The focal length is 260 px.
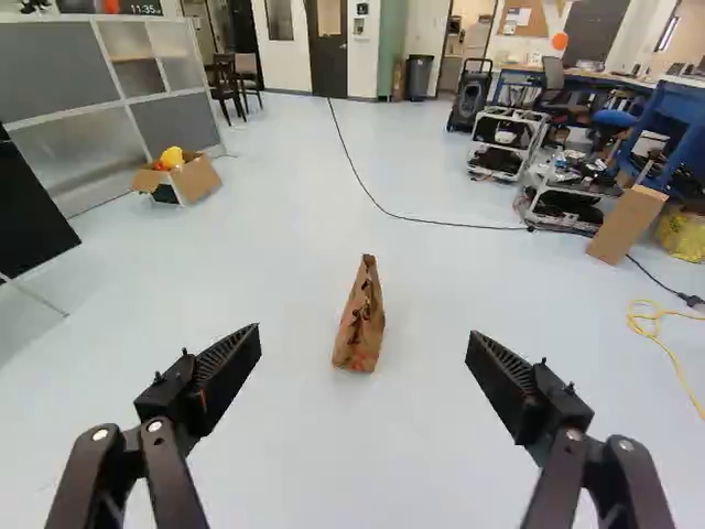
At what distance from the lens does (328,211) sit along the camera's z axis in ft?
6.96

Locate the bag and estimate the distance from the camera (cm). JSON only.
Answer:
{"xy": [360, 320], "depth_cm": 95.4}

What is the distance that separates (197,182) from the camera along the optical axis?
212.7 centimetres

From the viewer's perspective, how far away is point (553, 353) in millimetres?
1154

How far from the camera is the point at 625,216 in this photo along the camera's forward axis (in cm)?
151.2

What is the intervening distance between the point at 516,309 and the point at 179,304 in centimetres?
172.4

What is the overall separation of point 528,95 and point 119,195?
16.466 ft

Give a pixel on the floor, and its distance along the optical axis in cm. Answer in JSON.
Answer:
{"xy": [364, 464], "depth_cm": 83.0}

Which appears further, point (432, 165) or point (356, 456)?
point (432, 165)

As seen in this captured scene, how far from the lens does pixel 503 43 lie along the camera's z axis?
5.65 m

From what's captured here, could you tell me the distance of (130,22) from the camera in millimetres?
1838

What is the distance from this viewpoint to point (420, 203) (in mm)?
2263

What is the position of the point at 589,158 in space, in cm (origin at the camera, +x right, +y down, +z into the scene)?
(189.3, -97.2, 214.7)

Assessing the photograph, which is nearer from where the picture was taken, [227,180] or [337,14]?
[227,180]

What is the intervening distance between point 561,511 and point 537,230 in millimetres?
2275

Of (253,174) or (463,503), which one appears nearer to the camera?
(463,503)

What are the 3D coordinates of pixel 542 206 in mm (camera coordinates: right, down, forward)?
(1346, -511, 1952)

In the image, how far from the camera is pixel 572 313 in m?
1.34

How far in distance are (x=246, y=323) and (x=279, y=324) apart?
158 mm
